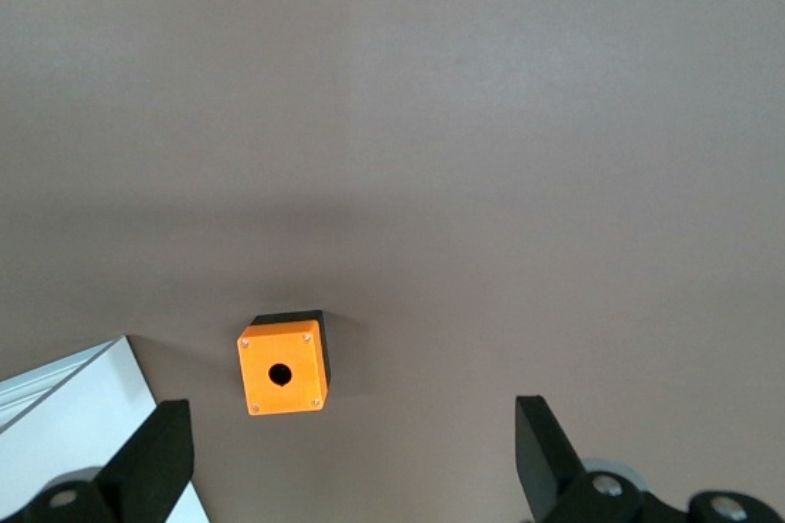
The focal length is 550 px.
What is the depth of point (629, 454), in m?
0.576
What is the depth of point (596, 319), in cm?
55.5
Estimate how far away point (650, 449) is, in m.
0.574
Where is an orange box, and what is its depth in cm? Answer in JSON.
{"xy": [281, 350], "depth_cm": 50.6}
